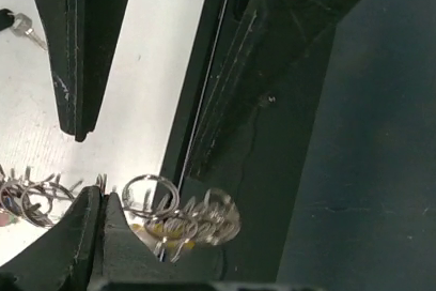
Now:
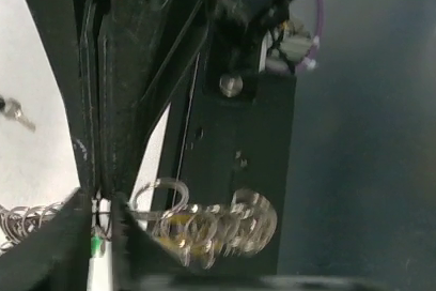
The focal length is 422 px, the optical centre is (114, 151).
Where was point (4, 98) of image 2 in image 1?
[14, 13]
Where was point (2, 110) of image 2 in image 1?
[11, 25]
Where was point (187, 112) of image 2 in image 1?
[215, 36]
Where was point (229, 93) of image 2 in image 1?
hidden
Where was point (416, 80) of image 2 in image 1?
out of view
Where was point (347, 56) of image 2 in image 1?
out of view
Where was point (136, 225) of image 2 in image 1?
on the gripper
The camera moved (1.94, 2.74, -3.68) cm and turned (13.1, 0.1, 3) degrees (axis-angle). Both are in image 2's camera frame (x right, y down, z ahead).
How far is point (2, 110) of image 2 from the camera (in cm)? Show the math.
Same point in image 1: (11, 25)
Lens distortion: small
Without the rotation = (11, 25) rotated by (-13.1, -0.1, -3) degrees = (10, 130)
Parallax in y = 130 - 110 = 20 px
Pixels from centre = 130 - 151 = -21 px
Depth = (focal length * move down - pixels from centre * move ahead) / parallax = (422 * 2.74 - (-21) * (-3.68)) / 20 = (1156.28 - 77.28) / 20 = 1079 / 20 = 54.0 cm
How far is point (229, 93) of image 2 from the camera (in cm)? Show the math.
Same point in image 1: hidden, so can't triangulate
Depth ~ 54.6 cm
